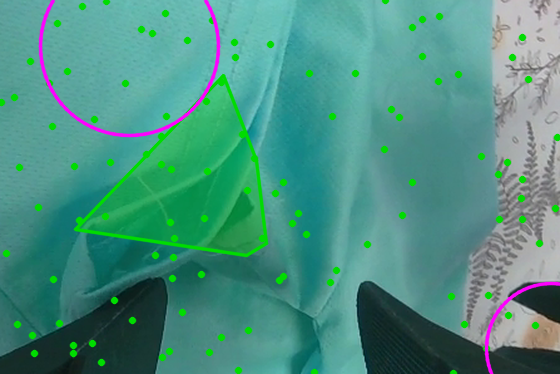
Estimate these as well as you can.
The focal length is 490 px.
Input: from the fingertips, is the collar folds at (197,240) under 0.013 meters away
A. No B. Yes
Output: A.
